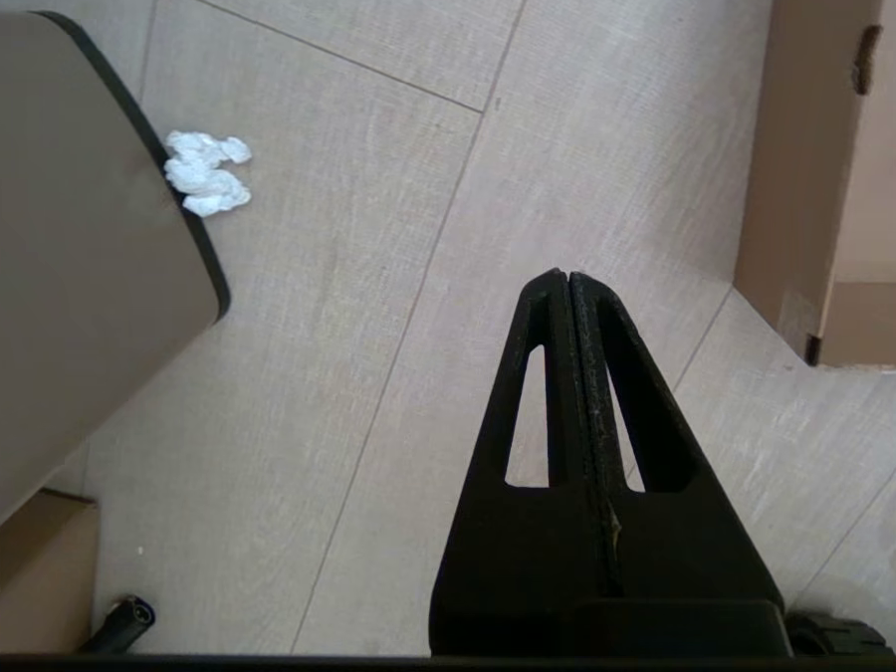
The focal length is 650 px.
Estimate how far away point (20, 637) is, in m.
0.455
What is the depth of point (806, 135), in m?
0.338
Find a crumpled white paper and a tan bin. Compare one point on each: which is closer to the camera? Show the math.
Crumpled white paper: pixel (208, 171), depth ≈ 40.6 cm
Tan bin: pixel (23, 254), depth ≈ 29.3 cm
Compare the depths: 29.3 < 40.6
Answer: tan bin
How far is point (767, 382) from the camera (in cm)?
48.3
